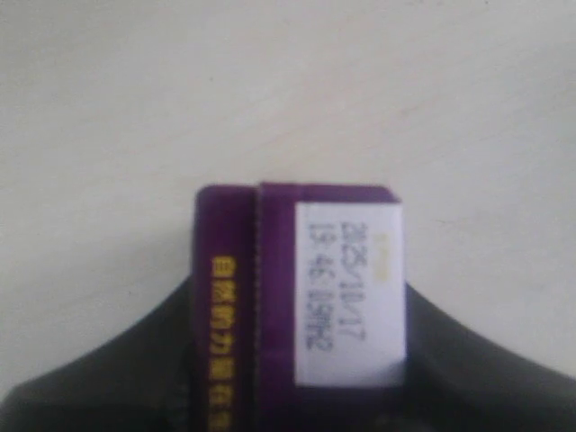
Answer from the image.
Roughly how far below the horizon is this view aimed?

86°

